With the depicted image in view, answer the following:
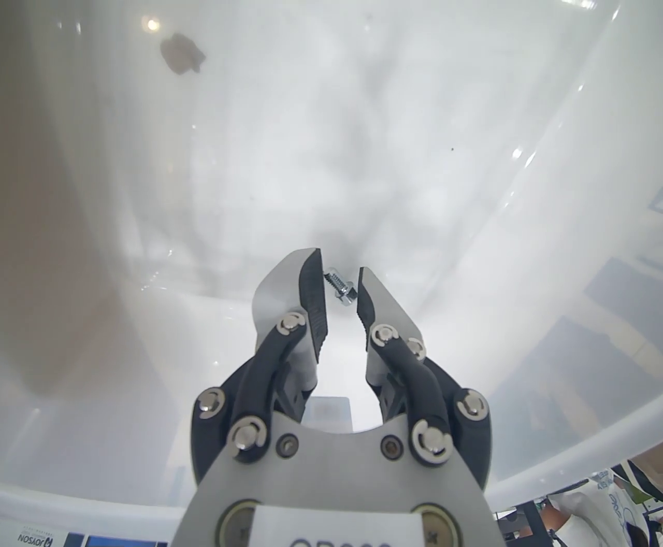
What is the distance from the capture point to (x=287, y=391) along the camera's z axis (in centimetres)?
8.1

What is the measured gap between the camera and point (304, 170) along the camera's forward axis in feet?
0.37

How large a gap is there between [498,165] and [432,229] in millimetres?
41

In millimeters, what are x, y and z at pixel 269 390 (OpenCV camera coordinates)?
(-16, 33, 71)

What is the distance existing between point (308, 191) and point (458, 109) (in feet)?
0.24

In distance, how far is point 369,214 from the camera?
12.7 cm

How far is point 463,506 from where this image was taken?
0.05 metres

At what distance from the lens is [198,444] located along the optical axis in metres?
0.06

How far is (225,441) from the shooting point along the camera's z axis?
0.212 feet

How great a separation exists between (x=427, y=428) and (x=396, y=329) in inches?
1.63

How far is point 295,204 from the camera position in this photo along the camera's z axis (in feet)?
0.40

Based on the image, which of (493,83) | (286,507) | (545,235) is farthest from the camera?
(545,235)

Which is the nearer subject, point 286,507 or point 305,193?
point 286,507

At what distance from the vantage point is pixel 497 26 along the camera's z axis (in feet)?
0.26

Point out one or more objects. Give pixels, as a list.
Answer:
- small silver bolt (341,288)
- small dark nut (182,53)

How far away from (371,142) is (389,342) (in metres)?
0.09

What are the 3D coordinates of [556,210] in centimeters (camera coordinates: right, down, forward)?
(11.6, -3.3, 11.8)

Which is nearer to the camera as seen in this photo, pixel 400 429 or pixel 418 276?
pixel 400 429
